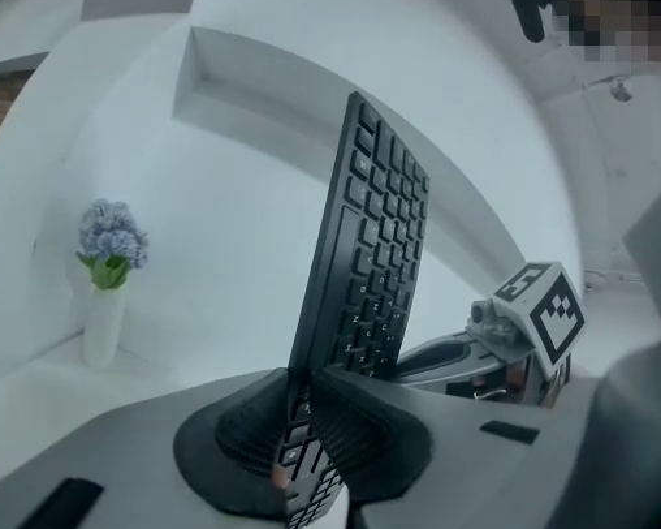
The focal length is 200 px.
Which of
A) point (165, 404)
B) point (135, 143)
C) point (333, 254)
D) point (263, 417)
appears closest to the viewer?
point (165, 404)

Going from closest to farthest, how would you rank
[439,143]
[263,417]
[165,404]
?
[165,404]
[263,417]
[439,143]

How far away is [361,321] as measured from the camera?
132 millimetres

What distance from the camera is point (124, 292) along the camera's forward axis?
0.244 meters

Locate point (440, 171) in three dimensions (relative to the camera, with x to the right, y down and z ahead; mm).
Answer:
(290, -239, 466)

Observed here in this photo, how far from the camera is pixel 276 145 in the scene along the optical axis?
42.3cm

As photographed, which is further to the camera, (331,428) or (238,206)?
(238,206)

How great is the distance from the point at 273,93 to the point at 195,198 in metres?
0.323

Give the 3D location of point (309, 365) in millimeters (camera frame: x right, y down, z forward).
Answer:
(-12, 61, 110)

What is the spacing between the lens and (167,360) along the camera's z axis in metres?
0.332

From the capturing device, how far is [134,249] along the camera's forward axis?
224mm

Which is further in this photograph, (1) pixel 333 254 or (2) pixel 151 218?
(2) pixel 151 218

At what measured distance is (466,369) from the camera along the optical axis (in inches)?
5.36

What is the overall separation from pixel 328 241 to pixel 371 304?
0.180 feet

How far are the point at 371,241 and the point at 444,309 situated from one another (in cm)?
67.9

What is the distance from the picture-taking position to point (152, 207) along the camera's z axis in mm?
317

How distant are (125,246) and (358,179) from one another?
34.8cm

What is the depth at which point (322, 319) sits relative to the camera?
0.114 metres

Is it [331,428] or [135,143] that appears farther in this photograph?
[135,143]

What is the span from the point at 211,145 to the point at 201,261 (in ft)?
0.898

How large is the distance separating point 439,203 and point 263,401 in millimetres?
696

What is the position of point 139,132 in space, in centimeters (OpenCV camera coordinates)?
(-37.6, -28.4, 24.5)

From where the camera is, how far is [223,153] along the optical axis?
376mm
